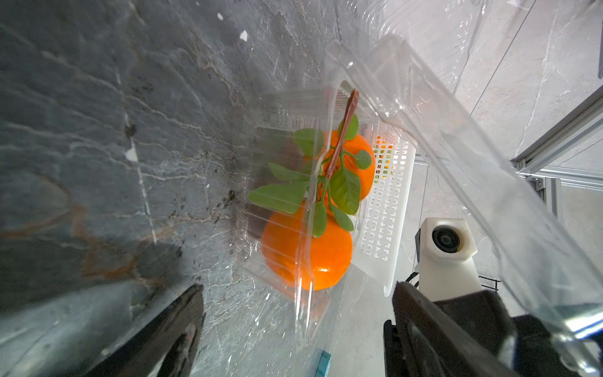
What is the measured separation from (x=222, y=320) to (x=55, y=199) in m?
0.11

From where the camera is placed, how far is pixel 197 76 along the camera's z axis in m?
0.09

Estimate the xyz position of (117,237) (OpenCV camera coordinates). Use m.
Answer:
(-0.064, 0.019, 0.074)

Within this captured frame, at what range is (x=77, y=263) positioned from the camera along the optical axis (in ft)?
0.21

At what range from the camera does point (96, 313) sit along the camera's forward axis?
0.237 feet

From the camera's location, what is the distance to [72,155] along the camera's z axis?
0.198 feet

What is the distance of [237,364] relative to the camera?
159mm

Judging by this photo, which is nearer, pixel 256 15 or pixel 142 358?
pixel 142 358

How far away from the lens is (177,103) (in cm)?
8.5

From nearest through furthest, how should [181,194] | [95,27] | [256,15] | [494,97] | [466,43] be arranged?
[95,27] < [181,194] < [256,15] < [466,43] < [494,97]

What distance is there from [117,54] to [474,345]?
135mm

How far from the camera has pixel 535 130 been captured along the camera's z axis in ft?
1.60

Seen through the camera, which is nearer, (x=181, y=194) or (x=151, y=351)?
(x=151, y=351)

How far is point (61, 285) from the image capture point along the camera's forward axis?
6.3 centimetres

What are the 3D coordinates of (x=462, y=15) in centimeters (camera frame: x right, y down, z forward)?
(26.0, -24.8, 33.8)

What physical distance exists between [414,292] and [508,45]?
18.98 inches

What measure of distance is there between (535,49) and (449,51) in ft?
0.40
